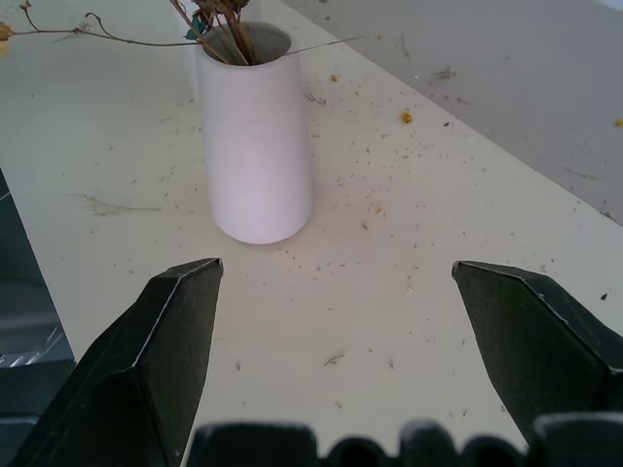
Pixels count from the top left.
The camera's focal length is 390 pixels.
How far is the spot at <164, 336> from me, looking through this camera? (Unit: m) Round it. Close to 0.07 meters.
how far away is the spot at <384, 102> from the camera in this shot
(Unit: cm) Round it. 43 centimeters, roughly.
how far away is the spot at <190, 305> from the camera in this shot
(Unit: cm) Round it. That's 8 centimeters.
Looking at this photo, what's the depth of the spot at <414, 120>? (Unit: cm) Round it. It's 41 centimeters away.
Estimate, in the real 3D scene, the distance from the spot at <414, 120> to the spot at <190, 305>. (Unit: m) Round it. Somewhere around 0.38 meters.
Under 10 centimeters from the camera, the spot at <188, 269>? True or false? true
